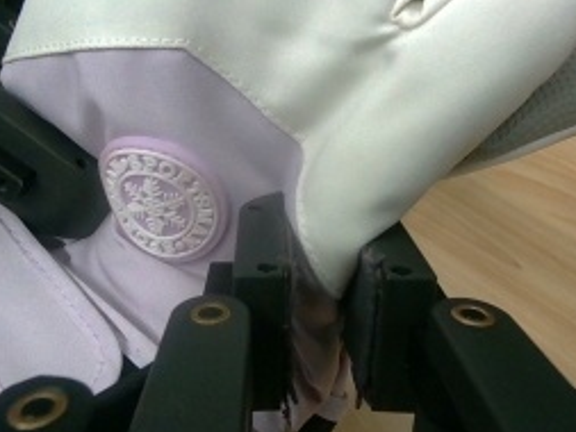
Prompt: To protect a centred gripper from the round snowflake badge, on which side should a bumper pad go, right or left?
Response: Left

Prompt: If you removed whichever of the glove or the round snowflake badge is further left in the image, which would remain?
Response: The glove

